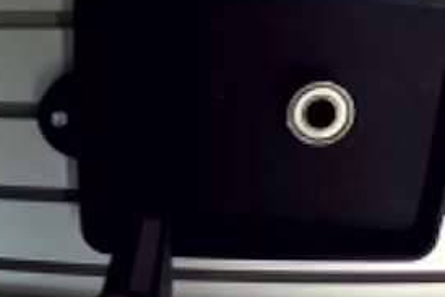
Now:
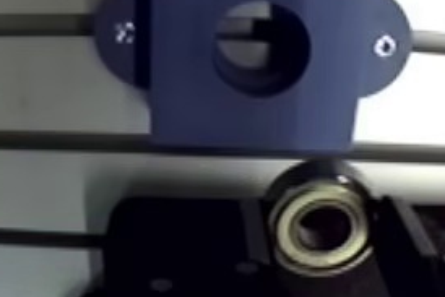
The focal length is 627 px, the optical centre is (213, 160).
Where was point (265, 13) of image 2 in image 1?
out of view
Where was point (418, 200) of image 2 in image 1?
out of view
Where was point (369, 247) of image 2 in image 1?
moved
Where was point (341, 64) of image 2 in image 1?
out of view
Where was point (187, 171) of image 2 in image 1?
out of view
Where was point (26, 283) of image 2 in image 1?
[5, 71]
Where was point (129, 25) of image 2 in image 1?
out of view
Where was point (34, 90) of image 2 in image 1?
out of view
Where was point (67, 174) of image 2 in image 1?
out of view
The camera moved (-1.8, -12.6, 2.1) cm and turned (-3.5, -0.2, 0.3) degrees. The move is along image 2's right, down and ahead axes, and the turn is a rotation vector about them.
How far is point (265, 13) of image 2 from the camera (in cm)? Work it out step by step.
In image 1: out of view, so can't triangulate
Depth ≈ 23.1 cm
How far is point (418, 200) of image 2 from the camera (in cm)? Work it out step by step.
In image 1: out of view, so can't triangulate
Depth ≈ 27.1 cm
